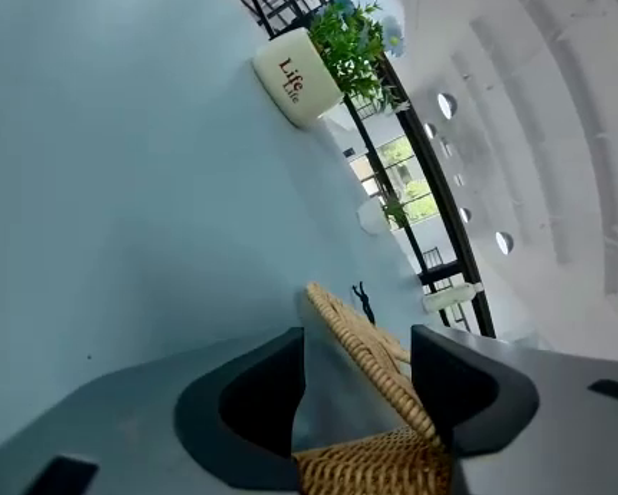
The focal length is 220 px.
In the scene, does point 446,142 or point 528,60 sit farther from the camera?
point 446,142

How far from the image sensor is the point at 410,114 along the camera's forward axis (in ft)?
2.304

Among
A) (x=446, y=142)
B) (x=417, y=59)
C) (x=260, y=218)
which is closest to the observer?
(x=260, y=218)

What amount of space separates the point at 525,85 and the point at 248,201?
4.715 metres

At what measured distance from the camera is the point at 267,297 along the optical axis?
0.138m

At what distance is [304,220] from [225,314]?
131 mm

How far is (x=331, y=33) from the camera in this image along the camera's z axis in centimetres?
18.4

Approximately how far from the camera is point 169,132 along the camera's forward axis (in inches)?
4.48

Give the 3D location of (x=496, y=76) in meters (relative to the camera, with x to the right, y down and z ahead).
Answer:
(3.382, -3.217, 2.339)

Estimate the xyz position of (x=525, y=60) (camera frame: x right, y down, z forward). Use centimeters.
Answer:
(324.2, -292.9, 155.9)

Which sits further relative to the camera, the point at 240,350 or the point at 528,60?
the point at 528,60

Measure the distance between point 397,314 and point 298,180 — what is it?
292mm

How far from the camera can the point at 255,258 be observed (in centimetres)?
14.4

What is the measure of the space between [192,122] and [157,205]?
75 millimetres

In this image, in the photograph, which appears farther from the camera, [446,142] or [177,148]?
[446,142]

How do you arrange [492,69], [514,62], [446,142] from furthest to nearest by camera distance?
[446,142]
[492,69]
[514,62]

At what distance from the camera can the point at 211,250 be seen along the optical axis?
0.117 meters

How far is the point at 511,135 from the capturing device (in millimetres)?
2810

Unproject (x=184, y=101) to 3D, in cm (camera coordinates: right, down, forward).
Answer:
(-9.3, -9.9, 12.9)

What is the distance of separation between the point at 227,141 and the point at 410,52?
553.5 centimetres

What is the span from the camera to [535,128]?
7.023 feet

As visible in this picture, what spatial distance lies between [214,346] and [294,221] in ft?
0.425

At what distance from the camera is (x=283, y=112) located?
255 millimetres
